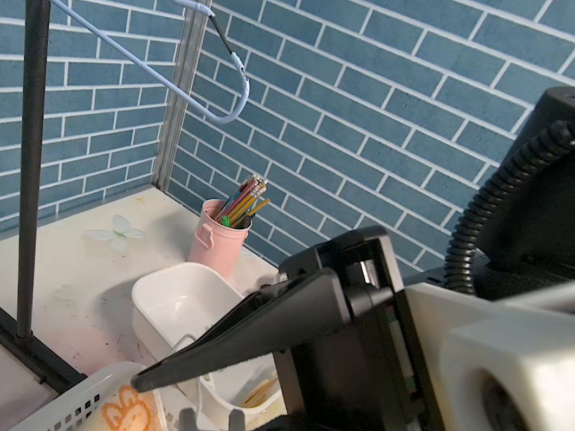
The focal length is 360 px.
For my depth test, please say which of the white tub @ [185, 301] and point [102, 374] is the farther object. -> the white tub @ [185, 301]
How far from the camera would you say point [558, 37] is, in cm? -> 62.4 cm
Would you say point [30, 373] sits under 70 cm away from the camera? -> yes
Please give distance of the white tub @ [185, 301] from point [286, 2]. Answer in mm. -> 539 mm
